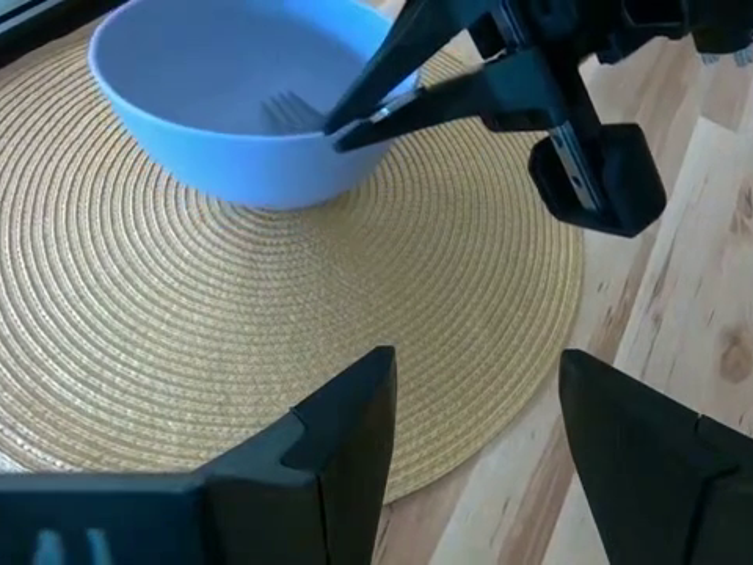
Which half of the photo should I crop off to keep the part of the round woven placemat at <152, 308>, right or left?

Right

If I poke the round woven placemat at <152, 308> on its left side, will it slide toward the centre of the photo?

Yes

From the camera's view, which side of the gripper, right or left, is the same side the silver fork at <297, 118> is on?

Left

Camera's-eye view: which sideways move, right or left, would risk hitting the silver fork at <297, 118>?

Left

